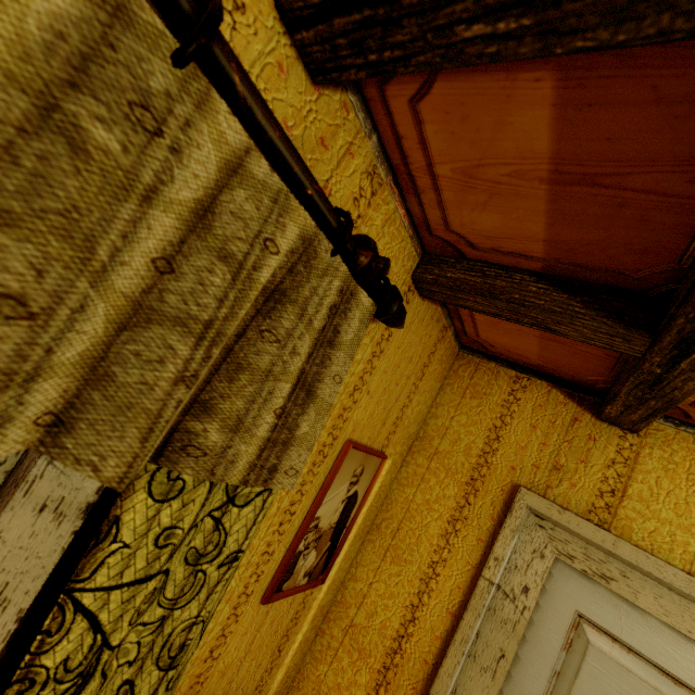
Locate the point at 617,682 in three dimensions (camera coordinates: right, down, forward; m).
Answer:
(1.02, 1.27, 1.31)

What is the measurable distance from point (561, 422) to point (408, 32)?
170 centimetres

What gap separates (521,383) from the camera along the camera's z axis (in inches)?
71.4

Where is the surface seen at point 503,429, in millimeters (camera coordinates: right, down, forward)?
(793, 417, 1768)

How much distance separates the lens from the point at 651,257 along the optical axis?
81cm

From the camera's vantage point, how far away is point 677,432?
148cm

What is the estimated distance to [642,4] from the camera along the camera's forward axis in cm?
38

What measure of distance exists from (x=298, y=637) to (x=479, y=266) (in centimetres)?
180

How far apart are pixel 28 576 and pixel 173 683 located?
0.48 meters

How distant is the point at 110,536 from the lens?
581 mm

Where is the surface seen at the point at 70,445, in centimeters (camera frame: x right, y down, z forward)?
(-34, 12, 43)

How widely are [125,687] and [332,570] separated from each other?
1083mm

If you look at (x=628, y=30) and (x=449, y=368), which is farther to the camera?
(x=449, y=368)

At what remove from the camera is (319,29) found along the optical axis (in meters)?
0.59

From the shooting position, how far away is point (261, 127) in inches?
19.8

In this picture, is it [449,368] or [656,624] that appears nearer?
[656,624]

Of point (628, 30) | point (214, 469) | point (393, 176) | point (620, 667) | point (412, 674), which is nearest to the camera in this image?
point (628, 30)

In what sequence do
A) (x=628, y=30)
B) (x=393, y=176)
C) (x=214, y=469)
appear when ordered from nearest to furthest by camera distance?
(x=628, y=30) → (x=214, y=469) → (x=393, y=176)

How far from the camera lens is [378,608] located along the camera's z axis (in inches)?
66.9

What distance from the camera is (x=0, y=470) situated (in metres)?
0.56

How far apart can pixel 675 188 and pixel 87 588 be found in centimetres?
125

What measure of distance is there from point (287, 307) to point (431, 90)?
0.54 meters

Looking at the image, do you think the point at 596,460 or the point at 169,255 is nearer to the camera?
the point at 169,255
